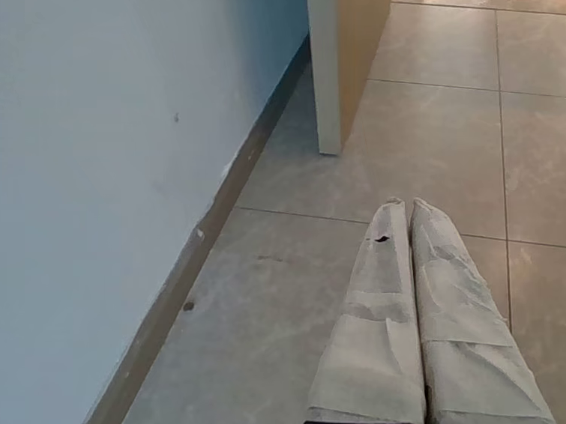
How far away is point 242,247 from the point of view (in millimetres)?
1045

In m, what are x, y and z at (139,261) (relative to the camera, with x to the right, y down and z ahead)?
(-0.227, 0.081, 0.828)

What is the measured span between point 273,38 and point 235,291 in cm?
71.7

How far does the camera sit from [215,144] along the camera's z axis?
3.481 ft

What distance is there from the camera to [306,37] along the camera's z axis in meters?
1.626

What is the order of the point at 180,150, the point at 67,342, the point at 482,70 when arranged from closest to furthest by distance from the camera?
1. the point at 67,342
2. the point at 180,150
3. the point at 482,70

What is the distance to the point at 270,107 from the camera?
1.342 m

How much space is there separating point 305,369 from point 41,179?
48.2 cm

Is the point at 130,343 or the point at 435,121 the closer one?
the point at 130,343

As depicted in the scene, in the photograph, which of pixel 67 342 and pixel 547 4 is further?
pixel 547 4

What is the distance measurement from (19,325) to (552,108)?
1.359 metres

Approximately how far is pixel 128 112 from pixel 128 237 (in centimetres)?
18.6

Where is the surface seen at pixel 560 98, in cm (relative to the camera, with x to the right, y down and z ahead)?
(81.7, -34.0, 135.1)

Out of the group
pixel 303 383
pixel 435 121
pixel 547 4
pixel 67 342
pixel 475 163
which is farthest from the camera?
pixel 547 4

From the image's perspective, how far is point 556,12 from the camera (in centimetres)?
178.0

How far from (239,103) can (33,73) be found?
600mm

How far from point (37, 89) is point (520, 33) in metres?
1.637

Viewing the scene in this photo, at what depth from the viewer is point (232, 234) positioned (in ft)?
3.525

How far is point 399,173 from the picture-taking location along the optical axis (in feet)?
3.843

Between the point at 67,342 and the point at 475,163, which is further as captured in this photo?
the point at 475,163

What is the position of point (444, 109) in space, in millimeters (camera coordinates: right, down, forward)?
(462, -293, 1357)

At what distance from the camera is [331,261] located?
3.247 feet

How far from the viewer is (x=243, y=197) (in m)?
1.162
